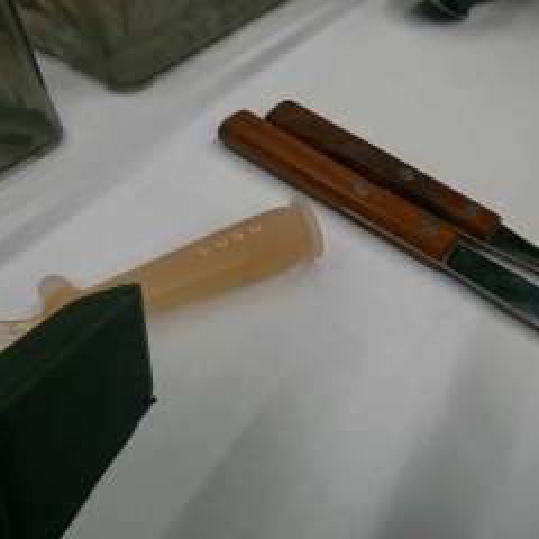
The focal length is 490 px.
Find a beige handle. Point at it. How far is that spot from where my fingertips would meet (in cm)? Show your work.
Where the fingertips would meet: pixel (383, 302), depth ≈ 11.4 cm
Beige handle: pixel (259, 245), depth ≈ 14.6 cm
Forward = object depth - fingertip depth = 14.6 - 11.4 = 3.2 cm
Right of the fingertips ≈ -3.4 cm
Down from the fingertips ≈ -1.5 cm
Distance = sqrt(forward^2 + right^2 + down^2) = sqrt(3.2^2 + (-3.4)^2 + (-1.5)^2) = 4.9 cm
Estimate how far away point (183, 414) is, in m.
0.127
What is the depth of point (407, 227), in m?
0.163
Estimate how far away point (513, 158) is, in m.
0.207
